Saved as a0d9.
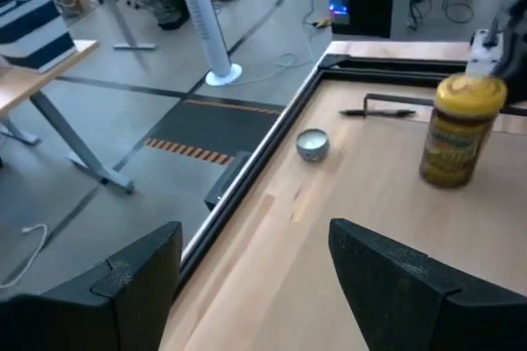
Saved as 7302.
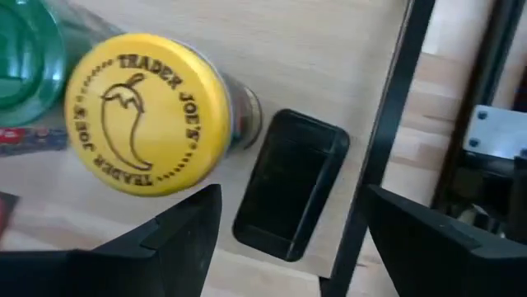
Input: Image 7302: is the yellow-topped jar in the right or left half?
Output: left
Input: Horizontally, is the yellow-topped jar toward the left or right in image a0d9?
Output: right
